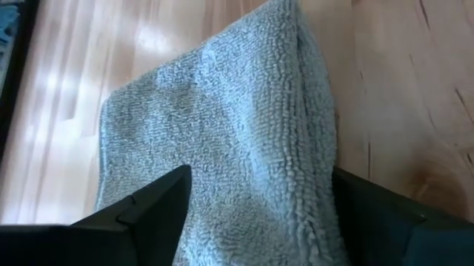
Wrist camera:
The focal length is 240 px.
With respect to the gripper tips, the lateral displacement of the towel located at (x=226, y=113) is 1.7 centimeters to the left.
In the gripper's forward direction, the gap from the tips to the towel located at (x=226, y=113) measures 2.3 centimeters.
